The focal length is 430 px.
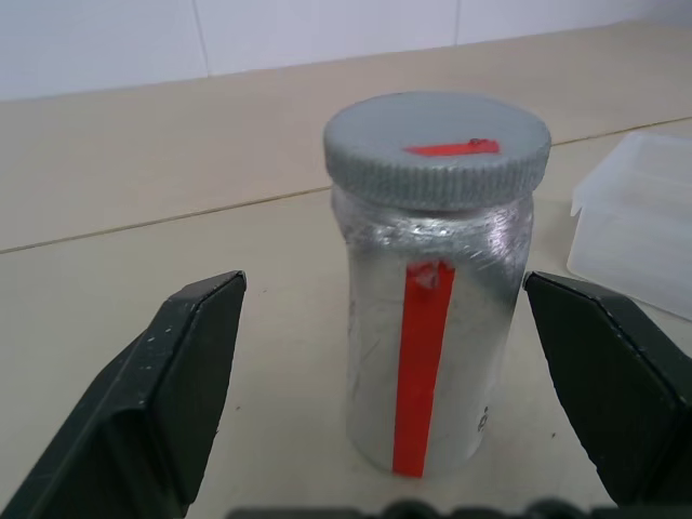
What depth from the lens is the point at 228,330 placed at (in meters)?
0.088

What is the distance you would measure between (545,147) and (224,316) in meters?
0.072

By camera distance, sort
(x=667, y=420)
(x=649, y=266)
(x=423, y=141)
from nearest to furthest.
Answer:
(x=667, y=420) → (x=423, y=141) → (x=649, y=266)

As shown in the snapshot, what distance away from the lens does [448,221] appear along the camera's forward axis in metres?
0.079

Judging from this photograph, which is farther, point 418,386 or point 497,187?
point 418,386

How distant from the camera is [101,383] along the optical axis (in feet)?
0.200

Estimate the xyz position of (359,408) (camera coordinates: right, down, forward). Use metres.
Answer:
(0.003, 0.044, 0.126)

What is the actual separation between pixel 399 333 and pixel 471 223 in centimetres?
3.1

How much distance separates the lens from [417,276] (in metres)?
0.086

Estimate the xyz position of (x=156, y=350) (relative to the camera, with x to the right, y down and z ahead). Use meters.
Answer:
(-0.029, 0.014, 0.064)

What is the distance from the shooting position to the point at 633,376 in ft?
0.213

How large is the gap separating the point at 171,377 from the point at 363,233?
4.4 centimetres

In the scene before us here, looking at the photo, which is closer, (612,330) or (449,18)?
(612,330)

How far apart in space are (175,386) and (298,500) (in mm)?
84

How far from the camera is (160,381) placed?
6.0 cm

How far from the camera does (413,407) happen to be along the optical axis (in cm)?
11.2

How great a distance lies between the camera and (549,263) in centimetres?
22.9

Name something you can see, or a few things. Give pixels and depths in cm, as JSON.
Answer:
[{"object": "lid", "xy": [437, 146], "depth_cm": 7.9}]
